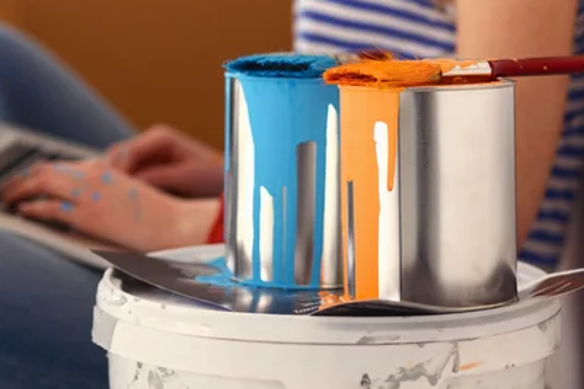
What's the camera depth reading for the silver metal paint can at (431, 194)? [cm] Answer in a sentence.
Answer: The camera sees the silver metal paint can at (431, 194) at a depth of 103.3 cm.
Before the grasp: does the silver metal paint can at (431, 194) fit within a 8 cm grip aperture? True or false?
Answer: false
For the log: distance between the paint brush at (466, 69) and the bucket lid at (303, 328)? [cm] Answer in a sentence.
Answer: From the paint brush at (466, 69) to the bucket lid at (303, 328) it is 17.4 cm.
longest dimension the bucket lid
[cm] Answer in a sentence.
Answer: The length of the bucket lid is about 25.4 cm.
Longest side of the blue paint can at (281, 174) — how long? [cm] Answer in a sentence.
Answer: The longest visible dimension of the blue paint can at (281, 174) is 14.1 cm.
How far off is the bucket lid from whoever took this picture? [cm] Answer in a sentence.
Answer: The bucket lid is at a depth of 102.3 cm.
